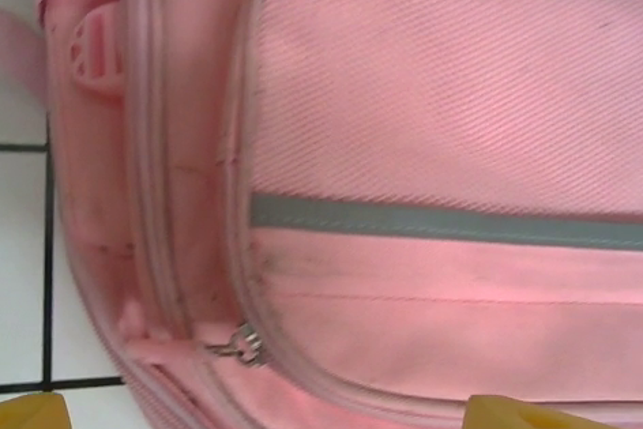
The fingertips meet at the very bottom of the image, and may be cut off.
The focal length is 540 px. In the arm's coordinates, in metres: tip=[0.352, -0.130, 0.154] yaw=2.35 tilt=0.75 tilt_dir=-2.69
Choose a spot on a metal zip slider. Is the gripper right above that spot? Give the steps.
Metal zip slider: at (244, 346)
Where the gripper would land: (199, 393)
Error right in the picture ≈ 0.010 m
Error up in the picture ≈ 0.013 m
Picture right, in the arm's axes = (cos(yaw), sin(yaw)) = (cos(2.35), sin(2.35)) = (-0.703, 0.711)
Picture up, in the arm's axes = (-sin(yaw), cos(yaw)) = (-0.711, -0.703)
Move = error right * picture right + error up * picture up = 0.010 * (-0.703, 0.711) + 0.013 * (-0.711, -0.703) = (-0.016, -0.002) m
Target = tip + move = (0.352, -0.130) + (-0.016, -0.002) = (0.336, -0.132) m
Length of the move = sqrt((-0.016)^2 + (-0.002)^2) = 0.016 m
Lined up (within 0.02 m)? 0.016 < 0.02, so yes
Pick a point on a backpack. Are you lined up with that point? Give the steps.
Backpack: at (375, 153)
Where the gripper would land: (199, 393)
Error right in the picture ≈ 0.047 m
Error up in the picture ≈ 0.070 m
Picture right, in the arm's axes = (cos(yaw), sin(yaw)) = (cos(2.35), sin(2.35)) = (-0.703, 0.711)
Picture up, in the arm's axes = (-sin(yaw), cos(yaw)) = (-0.711, -0.703)
Move = error right * picture right + error up * picture up = 0.047 * (-0.703, 0.711) + 0.070 * (-0.711, -0.703) = (-0.083, -0.016) m
Target = tip + move = (0.352, -0.130) + (-0.083, -0.016) = (0.269, -0.146) m
Length of the move = sqrt((-0.083)^2 + (-0.016)^2) = 0.085 m
Lined up (within 0.02 m)? 0.085 >= 0.02, so no
